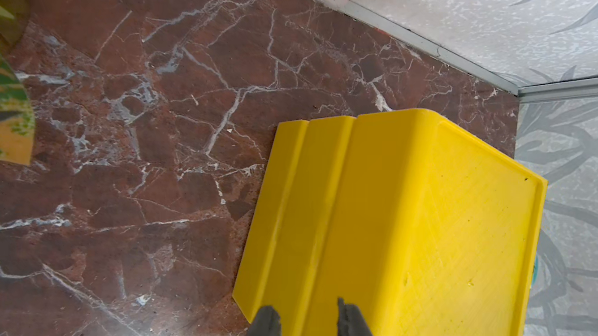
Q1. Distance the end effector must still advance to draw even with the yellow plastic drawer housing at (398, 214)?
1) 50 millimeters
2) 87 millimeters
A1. 2

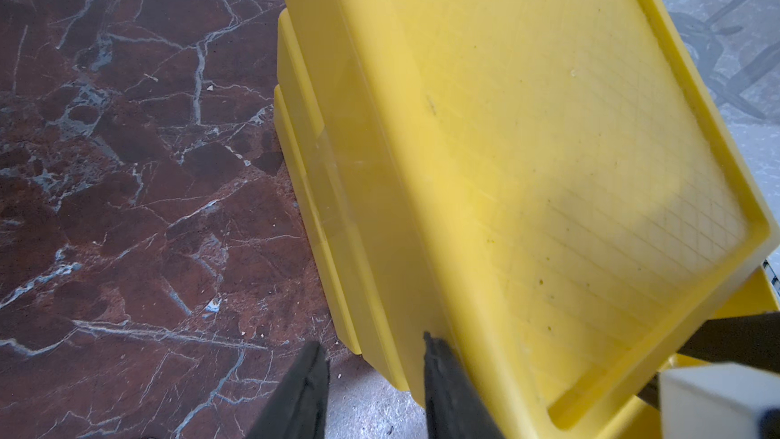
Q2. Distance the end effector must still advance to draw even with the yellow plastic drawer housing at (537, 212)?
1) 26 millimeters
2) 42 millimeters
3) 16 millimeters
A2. 1

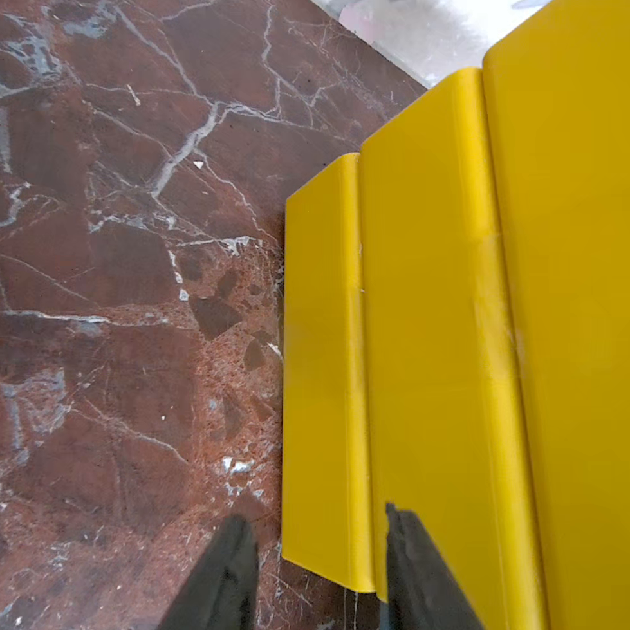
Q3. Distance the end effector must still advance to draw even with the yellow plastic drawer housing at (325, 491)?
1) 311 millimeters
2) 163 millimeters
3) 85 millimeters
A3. 3

